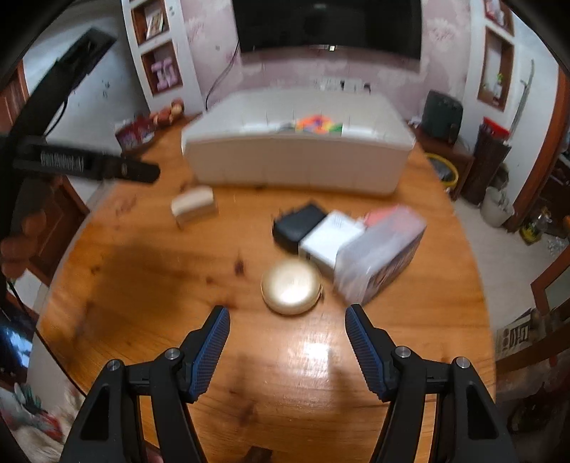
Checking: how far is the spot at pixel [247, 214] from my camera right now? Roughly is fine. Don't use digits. Twenty-six centimetres.
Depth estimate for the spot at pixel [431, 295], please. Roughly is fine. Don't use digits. Eighteen centimetres.
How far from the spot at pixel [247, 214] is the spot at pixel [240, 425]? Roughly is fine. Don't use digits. Twenty-three centimetres.
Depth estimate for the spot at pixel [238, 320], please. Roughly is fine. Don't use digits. Nineteen centimetres.
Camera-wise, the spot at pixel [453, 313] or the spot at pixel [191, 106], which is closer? The spot at pixel [453, 313].
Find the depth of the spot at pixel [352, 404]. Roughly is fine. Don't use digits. Fourteen centimetres.
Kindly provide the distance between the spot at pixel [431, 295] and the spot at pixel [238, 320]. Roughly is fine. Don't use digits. Nineteen centimetres.
